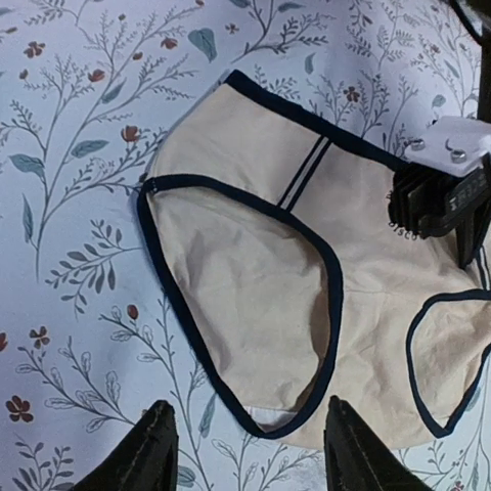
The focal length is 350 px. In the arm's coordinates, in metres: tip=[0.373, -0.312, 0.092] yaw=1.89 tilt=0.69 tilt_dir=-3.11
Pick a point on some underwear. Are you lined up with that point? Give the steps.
Underwear: pixel (307, 302)
Spot straight below the gripper: (216, 370)
Offset right in the image ~ 0.053 m
Offset up in the image ~ 0.038 m
Image right, in the arm's axes = (cos(yaw), sin(yaw)) = (cos(1.89), sin(1.89)) = (-0.314, 0.949)
Image up, in the arm's axes = (-sin(yaw), cos(yaw)) = (-0.949, -0.314)
Move = offset right * image right + offset up * image up = 0.053 * (-0.314, 0.949) + 0.038 * (-0.949, -0.314) = (-0.053, 0.038) m
Target = tip + move = (0.373, -0.312) + (-0.053, 0.038) = (0.320, -0.274) m
Length of the move = sqrt((-0.053)**2 + 0.038**2) = 0.065 m
Lined up (within 0.02 m)? 0.065 >= 0.02, so no
